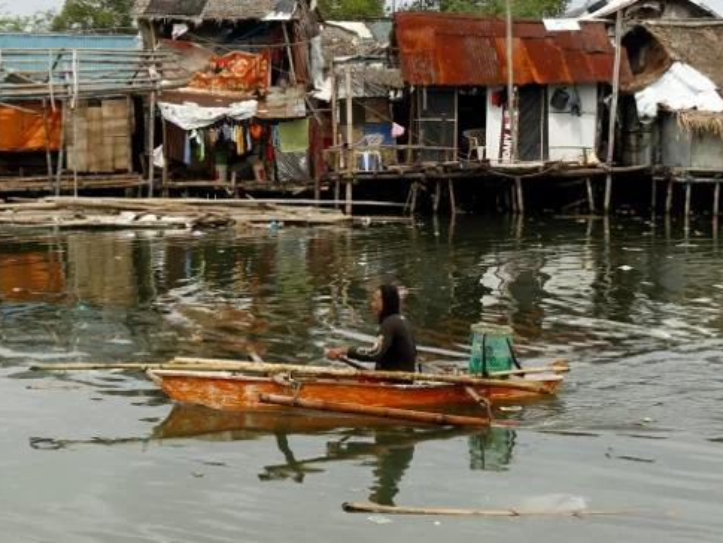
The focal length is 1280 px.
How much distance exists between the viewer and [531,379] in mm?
11645

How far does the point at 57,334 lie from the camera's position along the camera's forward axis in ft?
50.0

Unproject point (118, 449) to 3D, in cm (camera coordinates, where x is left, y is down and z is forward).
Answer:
(199, 146, 1044)

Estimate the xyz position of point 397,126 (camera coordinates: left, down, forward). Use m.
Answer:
(-0.85, -3.45, 30.48)

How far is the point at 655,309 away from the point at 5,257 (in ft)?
37.6

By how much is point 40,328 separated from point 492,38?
18251 millimetres

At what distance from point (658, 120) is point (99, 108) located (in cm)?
1350

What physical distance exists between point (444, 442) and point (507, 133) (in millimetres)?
21264

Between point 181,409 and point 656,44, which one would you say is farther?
point 656,44

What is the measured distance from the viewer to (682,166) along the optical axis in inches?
1198

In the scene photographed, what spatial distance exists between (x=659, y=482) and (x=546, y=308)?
7.69 metres

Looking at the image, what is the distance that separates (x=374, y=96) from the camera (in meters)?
30.7

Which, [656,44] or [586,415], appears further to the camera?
[656,44]

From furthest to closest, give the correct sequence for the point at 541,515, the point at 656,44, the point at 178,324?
the point at 656,44, the point at 178,324, the point at 541,515

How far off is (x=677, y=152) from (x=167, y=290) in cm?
1618

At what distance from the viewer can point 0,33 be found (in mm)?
31371

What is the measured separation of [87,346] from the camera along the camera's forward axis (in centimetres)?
1458

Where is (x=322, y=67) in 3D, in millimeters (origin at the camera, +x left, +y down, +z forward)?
(942, -4944, 31158)

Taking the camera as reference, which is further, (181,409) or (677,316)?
(677,316)

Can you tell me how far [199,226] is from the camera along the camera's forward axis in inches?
1043

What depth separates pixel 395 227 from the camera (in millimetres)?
27206

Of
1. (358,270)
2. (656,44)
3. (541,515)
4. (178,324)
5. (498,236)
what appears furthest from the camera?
(656,44)

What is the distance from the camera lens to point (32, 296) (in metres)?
18.1
